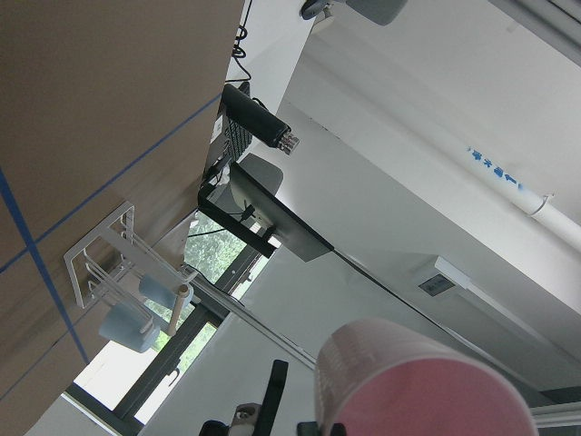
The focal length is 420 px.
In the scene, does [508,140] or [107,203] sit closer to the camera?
[107,203]

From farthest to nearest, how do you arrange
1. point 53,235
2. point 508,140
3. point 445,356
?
point 508,140 → point 53,235 → point 445,356

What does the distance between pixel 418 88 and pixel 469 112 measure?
0.348 meters

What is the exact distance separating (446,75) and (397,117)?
1.334 feet

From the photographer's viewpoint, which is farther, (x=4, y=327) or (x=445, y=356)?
(x=4, y=327)

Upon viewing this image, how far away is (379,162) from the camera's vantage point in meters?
2.356

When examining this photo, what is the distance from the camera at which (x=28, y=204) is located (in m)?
0.466

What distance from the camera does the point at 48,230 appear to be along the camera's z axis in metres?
0.536

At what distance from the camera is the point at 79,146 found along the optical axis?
1.573ft

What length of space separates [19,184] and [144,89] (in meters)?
0.183

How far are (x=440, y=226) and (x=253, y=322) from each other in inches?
56.96

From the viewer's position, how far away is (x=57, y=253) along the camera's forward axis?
600 mm

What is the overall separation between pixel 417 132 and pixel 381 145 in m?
0.240

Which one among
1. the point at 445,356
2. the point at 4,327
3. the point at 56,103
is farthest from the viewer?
the point at 4,327

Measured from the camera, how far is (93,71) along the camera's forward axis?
41.8 centimetres

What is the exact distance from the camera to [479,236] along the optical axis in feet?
7.663

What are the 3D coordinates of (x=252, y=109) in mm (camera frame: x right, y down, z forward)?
(-92, -269, 1025)

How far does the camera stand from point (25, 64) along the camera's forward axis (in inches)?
13.40

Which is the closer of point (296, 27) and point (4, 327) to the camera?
point (4, 327)

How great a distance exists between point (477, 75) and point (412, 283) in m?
1.375

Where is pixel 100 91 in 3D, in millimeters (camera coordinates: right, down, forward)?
(-202, -137, 447)

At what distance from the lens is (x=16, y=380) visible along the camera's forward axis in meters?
0.777

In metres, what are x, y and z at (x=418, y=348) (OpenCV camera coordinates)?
(0.053, 0.053, 0.176)
